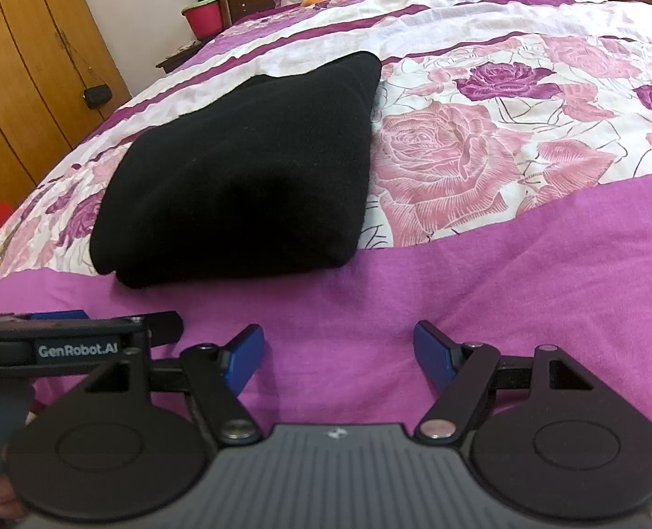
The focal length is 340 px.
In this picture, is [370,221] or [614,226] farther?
[370,221]

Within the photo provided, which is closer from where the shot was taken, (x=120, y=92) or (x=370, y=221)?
(x=370, y=221)

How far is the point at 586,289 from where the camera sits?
11.0cm

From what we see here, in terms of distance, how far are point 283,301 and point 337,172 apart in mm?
70

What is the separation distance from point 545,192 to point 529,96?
0.118 m

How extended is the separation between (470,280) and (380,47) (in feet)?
1.197

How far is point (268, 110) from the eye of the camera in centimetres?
16.3

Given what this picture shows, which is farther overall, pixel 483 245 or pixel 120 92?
pixel 120 92

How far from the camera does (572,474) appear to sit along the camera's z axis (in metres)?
0.037

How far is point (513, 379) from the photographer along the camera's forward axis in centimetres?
8.3

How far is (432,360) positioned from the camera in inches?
4.27

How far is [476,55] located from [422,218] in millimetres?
248

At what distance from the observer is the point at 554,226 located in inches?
5.27

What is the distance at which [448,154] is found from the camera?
189 millimetres

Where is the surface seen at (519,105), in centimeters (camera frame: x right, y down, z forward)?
(14.0, -11.5, 19.9)

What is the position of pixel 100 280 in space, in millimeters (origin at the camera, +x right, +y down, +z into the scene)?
(-183, 15, 233)

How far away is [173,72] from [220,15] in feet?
3.349

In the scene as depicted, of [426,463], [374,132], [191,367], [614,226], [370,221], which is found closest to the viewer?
[426,463]

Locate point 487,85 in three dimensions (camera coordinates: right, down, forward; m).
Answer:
(0.134, -0.149, 0.233)

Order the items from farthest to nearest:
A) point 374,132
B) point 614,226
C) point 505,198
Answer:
point 374,132, point 505,198, point 614,226

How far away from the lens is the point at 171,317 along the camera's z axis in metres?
0.169

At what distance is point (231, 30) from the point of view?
1.389 meters

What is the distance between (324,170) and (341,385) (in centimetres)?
9.4
